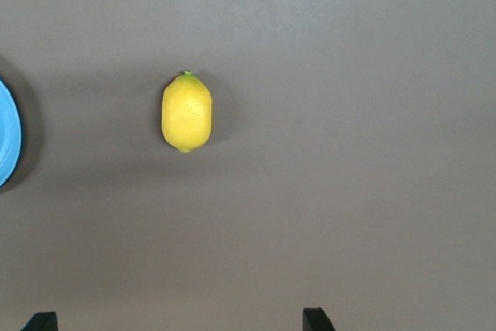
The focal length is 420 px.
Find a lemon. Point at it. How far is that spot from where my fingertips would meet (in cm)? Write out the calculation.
Where the fingertips would meet: at (181, 315), depth ≈ 16.4 cm
Lemon: at (188, 102), depth ≈ 45.2 cm
Forward = object depth - fingertip depth = 45.2 - 16.4 = 28.8 cm
Right of the fingertips ≈ -1.1 cm
Down from the fingertips ≈ -12.6 cm
Straight-line distance = √(forward² + right² + down²) = √(28.8² + (-1.1)² + (-12.6)²) = 31.5 cm
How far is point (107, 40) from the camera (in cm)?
48.6
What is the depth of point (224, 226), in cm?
56.1
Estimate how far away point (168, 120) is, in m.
0.466
